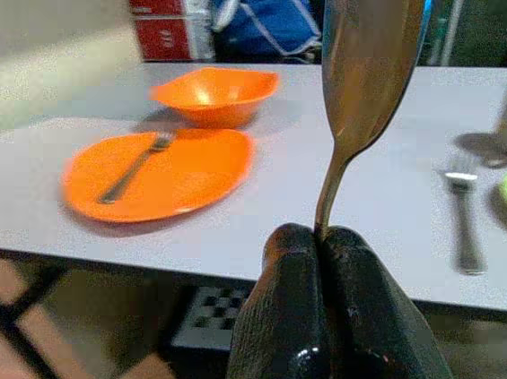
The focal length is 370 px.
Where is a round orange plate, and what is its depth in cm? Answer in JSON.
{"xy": [182, 178], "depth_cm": 42.3}
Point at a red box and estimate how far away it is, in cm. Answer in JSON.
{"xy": [174, 38], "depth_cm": 93.7}
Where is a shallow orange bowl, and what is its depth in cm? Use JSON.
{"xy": [212, 94], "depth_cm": 61.5}
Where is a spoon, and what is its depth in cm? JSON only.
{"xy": [373, 38], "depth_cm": 8.3}
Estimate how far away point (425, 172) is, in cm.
41.4
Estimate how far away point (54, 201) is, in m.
0.40
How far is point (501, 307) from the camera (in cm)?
25.5
